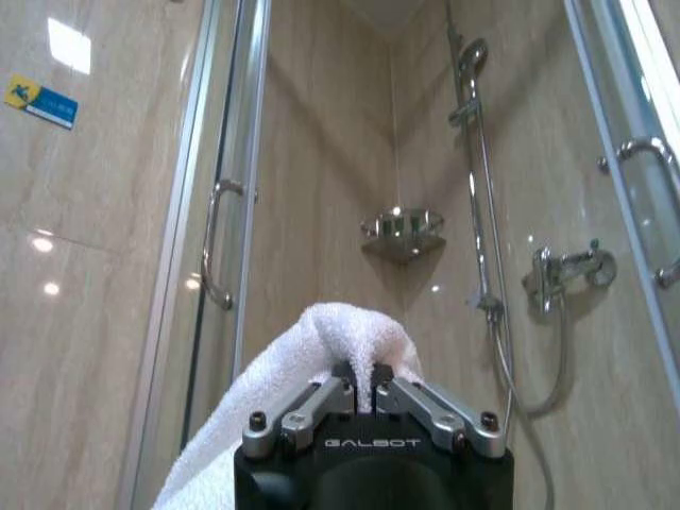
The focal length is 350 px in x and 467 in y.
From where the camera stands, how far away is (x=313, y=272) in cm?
108.8

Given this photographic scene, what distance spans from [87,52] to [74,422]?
25.83 inches

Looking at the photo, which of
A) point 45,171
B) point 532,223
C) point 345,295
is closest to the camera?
point 45,171

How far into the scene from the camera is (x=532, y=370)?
0.826 metres

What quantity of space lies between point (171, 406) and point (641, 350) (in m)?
0.953

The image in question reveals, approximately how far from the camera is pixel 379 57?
5.234 feet

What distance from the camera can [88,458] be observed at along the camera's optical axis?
0.663m

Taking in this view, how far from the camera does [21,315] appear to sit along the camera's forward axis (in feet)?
2.175

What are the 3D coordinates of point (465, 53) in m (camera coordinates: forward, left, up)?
(1.223, -0.446, 0.541)

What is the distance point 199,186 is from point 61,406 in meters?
0.456

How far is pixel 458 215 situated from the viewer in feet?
3.770

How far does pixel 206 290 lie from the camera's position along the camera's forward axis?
0.470 m

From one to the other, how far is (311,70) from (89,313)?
0.947 meters

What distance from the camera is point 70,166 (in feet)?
2.546

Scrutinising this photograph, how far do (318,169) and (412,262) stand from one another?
1.399 ft

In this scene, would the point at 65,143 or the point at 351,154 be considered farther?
the point at 351,154

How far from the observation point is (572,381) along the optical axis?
754 millimetres

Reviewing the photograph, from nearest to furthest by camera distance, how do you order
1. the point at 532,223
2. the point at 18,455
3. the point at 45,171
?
the point at 18,455
the point at 45,171
the point at 532,223

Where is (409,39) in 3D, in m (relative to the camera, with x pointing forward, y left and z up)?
(1.535, -0.308, 0.724)

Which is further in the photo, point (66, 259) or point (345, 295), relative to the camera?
point (345, 295)

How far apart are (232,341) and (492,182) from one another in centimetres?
90.8

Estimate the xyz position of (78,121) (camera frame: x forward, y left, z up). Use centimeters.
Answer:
(80.7, 61.0, 23.6)

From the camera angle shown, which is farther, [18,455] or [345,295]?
[345,295]
